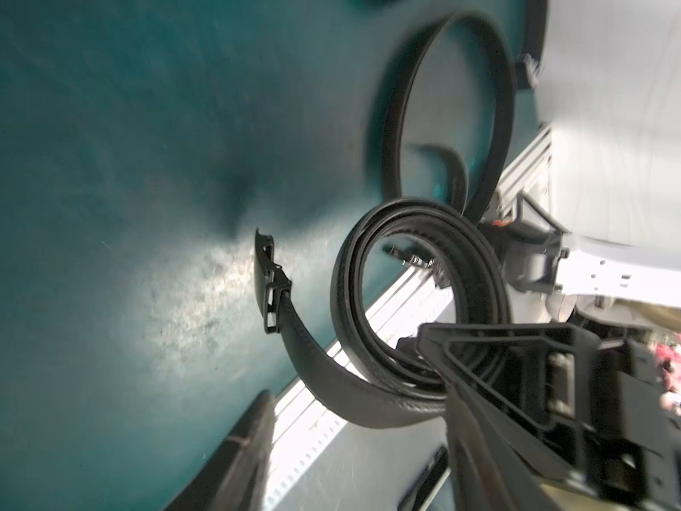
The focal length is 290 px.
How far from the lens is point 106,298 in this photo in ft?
0.782

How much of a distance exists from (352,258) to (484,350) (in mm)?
94

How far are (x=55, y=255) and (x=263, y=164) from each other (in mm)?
168

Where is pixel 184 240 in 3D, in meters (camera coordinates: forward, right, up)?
(0.258, -0.137, 0.013)

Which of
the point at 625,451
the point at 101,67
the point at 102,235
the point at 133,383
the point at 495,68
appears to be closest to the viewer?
the point at 625,451

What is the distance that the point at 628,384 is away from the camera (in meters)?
0.142

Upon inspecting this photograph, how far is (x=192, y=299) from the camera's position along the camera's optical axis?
0.899ft

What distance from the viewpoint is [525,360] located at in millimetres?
160

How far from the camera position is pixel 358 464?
0.487 metres

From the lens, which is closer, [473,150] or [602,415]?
[602,415]

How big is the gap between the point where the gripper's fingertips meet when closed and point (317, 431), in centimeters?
36.7

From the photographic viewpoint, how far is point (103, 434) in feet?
0.864

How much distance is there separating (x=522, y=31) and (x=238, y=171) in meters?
0.495

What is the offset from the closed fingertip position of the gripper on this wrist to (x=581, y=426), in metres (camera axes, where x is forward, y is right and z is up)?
(0.045, 0.118, -0.032)

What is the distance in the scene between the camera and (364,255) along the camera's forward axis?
18.1cm

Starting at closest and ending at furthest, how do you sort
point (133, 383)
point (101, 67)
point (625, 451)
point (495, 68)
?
point (625, 451) → point (101, 67) → point (133, 383) → point (495, 68)

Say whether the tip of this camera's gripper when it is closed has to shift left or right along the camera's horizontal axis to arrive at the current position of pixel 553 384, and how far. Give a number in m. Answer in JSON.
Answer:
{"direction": "right", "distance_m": 0.112}

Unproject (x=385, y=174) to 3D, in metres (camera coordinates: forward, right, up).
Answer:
(0.354, 0.057, 0.095)

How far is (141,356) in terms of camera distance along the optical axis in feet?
0.863

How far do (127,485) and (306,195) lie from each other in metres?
0.317

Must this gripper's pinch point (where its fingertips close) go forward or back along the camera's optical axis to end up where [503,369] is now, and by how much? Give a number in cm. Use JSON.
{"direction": "forward", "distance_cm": 6.6}

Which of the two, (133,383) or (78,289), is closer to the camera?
(78,289)

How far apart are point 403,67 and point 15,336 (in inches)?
16.70

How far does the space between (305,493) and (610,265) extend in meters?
0.508

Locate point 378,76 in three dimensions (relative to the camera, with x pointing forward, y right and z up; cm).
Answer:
(32.0, 4.4, 19.1)

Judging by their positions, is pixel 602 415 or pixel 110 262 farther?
pixel 110 262

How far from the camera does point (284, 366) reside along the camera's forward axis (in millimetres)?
354
